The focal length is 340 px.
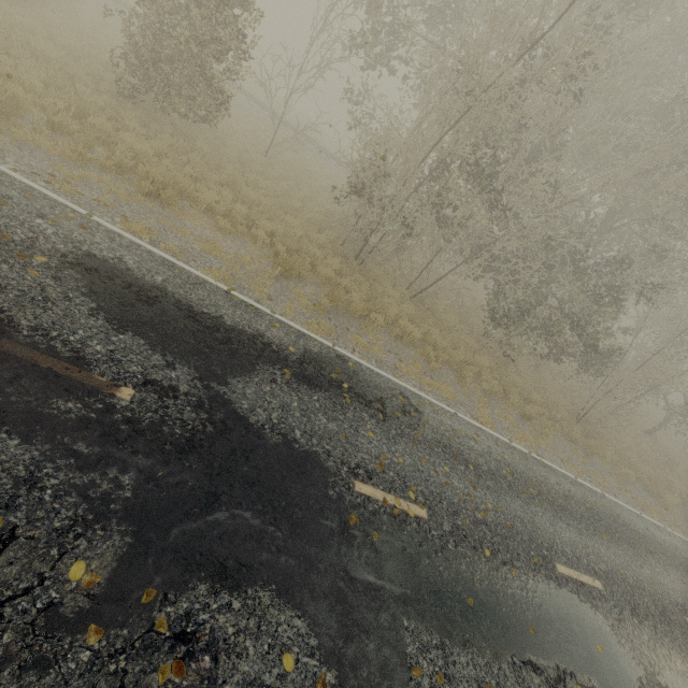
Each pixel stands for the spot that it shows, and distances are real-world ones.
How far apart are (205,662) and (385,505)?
3.10m

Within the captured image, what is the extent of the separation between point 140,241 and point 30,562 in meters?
5.85

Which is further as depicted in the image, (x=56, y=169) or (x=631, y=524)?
(x=631, y=524)

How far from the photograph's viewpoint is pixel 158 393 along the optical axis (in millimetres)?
4652

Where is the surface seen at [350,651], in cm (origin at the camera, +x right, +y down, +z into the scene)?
(8, 342, 382)

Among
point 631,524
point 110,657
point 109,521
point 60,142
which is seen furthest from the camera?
point 631,524

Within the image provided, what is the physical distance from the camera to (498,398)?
42.1 feet

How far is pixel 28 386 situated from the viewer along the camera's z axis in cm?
381

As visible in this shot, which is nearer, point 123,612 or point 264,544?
point 123,612

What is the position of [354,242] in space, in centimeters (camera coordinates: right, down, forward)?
(44, -434, 1470)

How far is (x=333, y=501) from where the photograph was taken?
16.6 ft

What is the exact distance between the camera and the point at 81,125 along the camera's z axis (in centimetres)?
973

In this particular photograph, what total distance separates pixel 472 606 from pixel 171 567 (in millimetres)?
4380

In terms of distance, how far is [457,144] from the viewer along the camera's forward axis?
9.69 metres

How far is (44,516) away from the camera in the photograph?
3.15 metres

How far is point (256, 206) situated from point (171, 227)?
4.41 metres

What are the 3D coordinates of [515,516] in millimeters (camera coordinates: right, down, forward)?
(3723, 3746, 7469)

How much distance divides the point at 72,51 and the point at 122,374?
1545 centimetres

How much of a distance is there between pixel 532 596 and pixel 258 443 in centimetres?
554

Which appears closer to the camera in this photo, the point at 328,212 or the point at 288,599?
the point at 288,599

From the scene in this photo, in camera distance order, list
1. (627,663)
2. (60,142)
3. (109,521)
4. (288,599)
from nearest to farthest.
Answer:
1. (109,521)
2. (288,599)
3. (627,663)
4. (60,142)

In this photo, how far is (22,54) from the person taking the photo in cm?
1004

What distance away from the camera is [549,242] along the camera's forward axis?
12.6 metres
